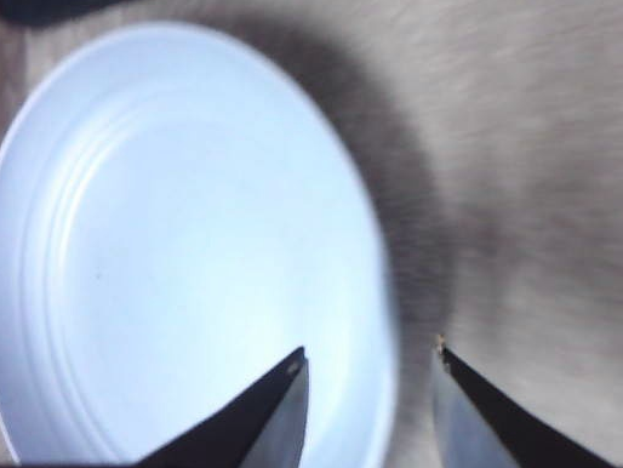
Q1. What lateral offset do the fingertips have to make up to be aligned with the plate at (x=179, y=229)? Answer in mm.
A1. Around 74 millimetres to the left.

Q2. What's the distance to the plate at (x=179, y=229) from the camera position? Answer in mm.
A2. 209 millimetres or so.

